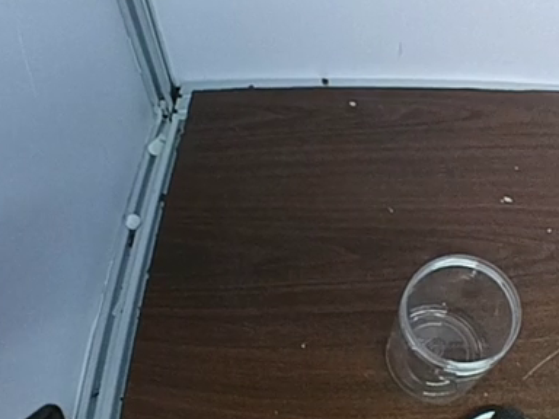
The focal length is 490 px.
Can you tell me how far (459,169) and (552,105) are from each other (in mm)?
185

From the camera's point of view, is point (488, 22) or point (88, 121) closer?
point (88, 121)

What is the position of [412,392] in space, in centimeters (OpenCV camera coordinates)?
(10.9, 14.9, 37.2)

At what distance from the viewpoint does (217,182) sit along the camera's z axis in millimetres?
520

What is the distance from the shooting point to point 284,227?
0.479 metres

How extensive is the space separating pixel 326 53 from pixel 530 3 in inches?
10.36

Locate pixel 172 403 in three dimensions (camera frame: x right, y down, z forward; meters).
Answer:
(-0.089, 0.164, 0.383)

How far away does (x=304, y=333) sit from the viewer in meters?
0.413

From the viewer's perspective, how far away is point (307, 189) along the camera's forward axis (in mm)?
504

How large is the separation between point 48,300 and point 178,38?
364mm

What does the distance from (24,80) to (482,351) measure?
0.440 m

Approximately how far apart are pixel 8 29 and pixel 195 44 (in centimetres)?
30.7

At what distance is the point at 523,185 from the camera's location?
48.3 cm

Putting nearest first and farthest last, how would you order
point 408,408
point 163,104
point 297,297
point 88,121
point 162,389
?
point 408,408 → point 162,389 → point 297,297 → point 88,121 → point 163,104

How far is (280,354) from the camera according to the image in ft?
1.323

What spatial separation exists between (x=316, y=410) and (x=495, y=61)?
473mm

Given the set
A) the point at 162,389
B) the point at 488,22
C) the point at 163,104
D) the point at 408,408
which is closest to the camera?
the point at 408,408

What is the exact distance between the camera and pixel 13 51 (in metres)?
0.324

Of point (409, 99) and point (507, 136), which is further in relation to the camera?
point (409, 99)

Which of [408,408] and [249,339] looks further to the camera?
[249,339]

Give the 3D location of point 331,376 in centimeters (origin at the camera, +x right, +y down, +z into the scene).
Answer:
(4.3, 13.8, 38.9)

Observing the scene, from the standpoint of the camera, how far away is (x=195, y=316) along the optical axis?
0.431m

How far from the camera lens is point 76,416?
1.371 ft
